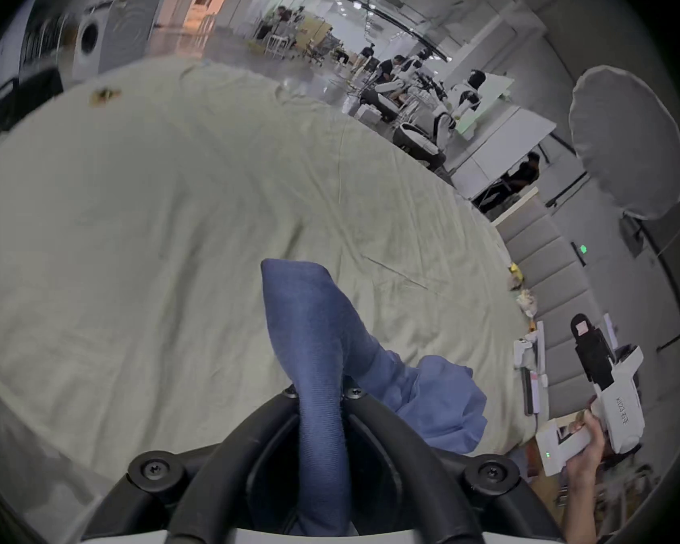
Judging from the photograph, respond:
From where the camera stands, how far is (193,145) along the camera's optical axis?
0.977ft

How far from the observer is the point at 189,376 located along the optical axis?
16.3cm

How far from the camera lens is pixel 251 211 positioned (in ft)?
0.968

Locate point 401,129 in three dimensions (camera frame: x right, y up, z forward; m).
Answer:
(0.790, 1.784, 2.473)

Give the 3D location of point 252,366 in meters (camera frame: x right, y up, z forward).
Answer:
(-0.085, -0.093, 0.201)

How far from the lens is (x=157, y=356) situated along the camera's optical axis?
15.4 cm

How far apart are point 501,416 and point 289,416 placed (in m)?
0.582

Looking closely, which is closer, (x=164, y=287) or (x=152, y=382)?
(x=152, y=382)

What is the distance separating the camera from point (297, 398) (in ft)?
0.279

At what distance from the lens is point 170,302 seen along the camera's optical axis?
184 millimetres

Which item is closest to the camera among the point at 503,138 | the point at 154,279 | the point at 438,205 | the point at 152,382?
the point at 152,382

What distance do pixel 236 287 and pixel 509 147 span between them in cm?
340.8

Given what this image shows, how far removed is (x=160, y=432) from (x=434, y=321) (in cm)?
42.7

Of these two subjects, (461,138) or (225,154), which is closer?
(225,154)

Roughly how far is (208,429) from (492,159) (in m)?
3.547

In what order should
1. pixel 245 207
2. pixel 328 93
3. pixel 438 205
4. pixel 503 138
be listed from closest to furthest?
pixel 245 207 → pixel 438 205 → pixel 503 138 → pixel 328 93

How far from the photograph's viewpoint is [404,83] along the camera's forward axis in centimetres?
278.7

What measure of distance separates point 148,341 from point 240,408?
10.7 cm

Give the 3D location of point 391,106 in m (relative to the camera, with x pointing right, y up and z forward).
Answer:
(0.888, 2.726, 3.098)

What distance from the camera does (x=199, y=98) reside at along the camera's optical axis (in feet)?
1.243

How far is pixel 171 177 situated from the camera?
249 millimetres

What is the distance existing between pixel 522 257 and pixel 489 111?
3513mm
